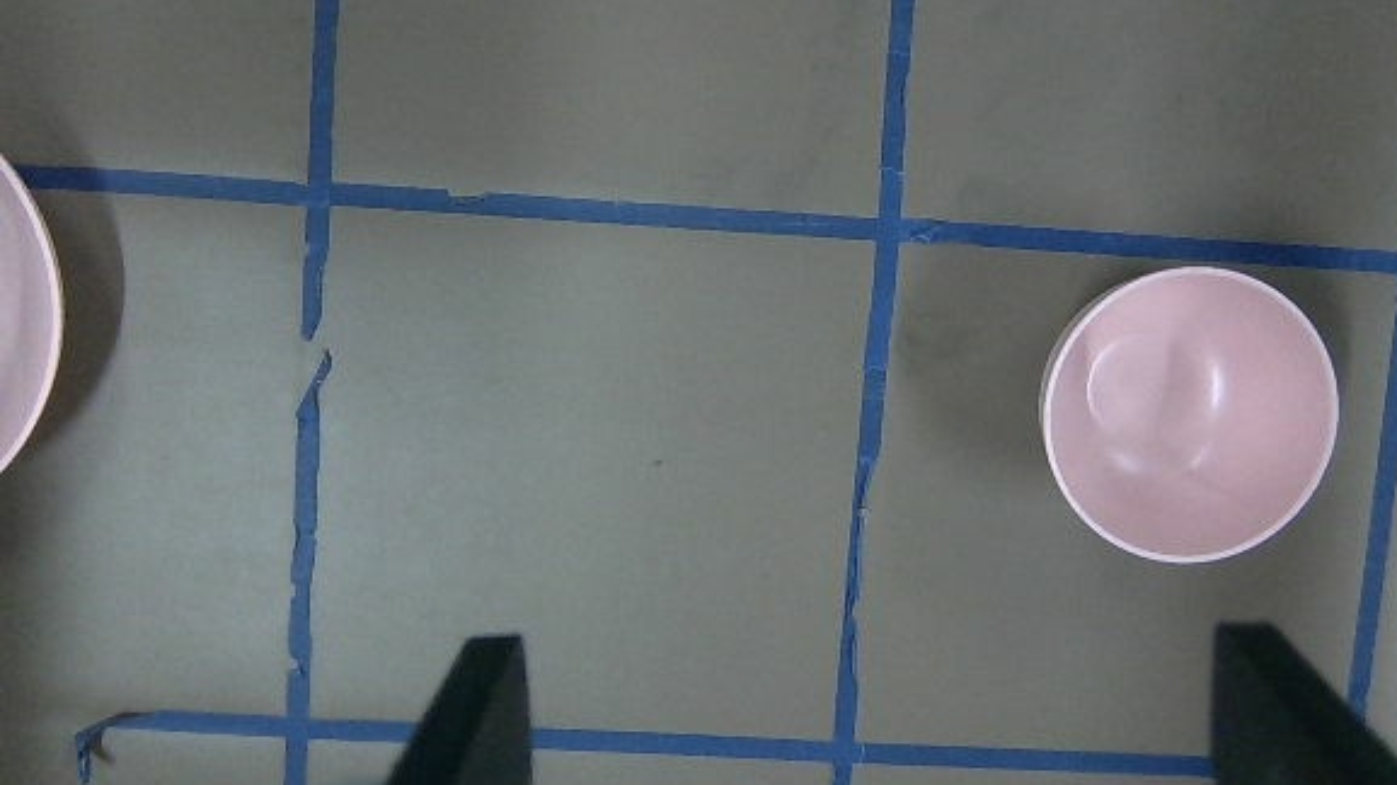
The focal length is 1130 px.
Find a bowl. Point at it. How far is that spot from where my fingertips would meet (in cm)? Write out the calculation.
Where the fingertips would meet: at (863, 655), depth ≈ 16.0 cm
Bowl: at (1192, 393), depth ≈ 49.6 cm
Forward = object depth - fingertip depth = 49.6 - 16.0 = 33.6 cm
Right of the fingertips ≈ 17.0 cm
Down from the fingertips ≈ 0.5 cm
Total distance = √(forward² + right² + down²) = √(33.6² + 17.0² + 0.5²) = 37.7 cm
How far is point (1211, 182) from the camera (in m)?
0.491
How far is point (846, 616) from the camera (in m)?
0.502
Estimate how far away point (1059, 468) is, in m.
0.444
